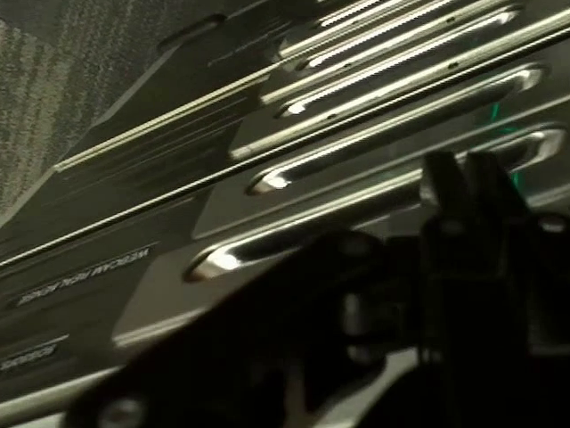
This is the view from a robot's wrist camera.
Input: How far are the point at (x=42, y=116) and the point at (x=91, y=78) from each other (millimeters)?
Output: 118
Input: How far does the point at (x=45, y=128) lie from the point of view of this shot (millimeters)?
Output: 1118
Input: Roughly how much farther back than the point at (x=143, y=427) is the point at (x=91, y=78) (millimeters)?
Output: 967
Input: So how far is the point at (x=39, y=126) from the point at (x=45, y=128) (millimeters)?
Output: 11
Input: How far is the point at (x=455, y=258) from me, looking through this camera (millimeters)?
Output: 105
